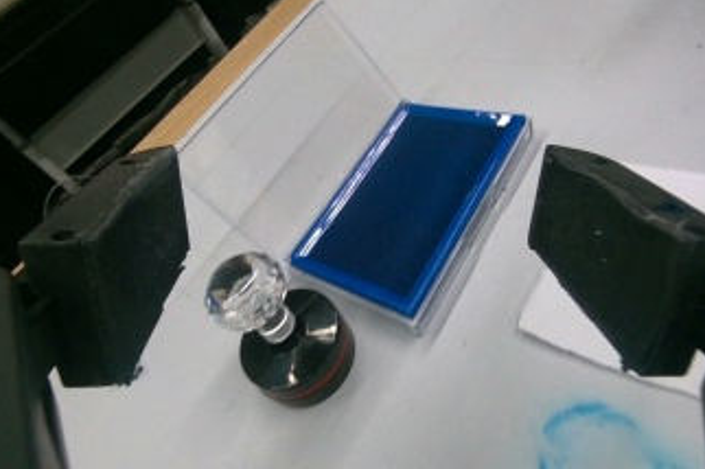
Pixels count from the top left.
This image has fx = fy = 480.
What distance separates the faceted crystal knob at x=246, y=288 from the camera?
approximately 19.1 cm
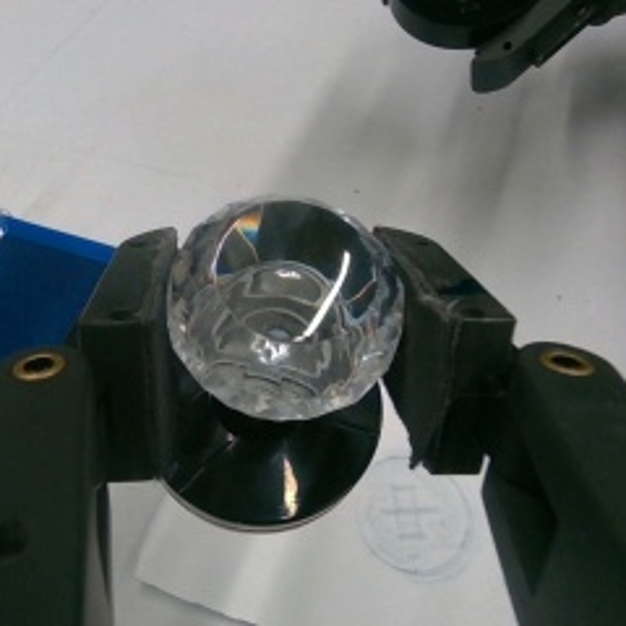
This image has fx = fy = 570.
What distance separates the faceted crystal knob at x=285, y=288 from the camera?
approximately 8.4 cm
